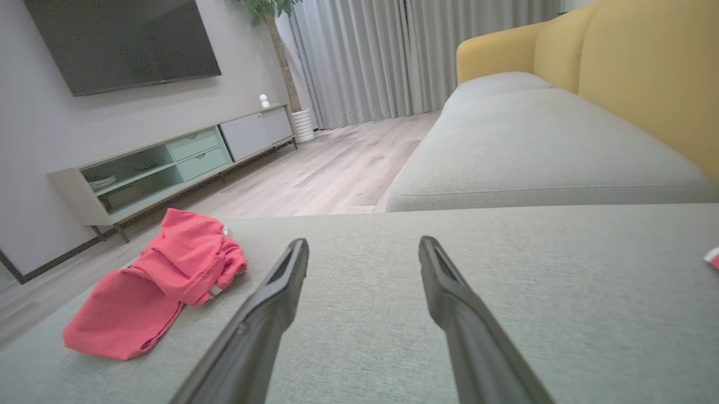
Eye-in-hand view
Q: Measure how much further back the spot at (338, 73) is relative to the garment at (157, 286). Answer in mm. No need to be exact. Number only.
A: 3252
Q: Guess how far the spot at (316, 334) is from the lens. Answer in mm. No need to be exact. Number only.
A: 233
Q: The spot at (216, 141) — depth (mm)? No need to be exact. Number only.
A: 2172
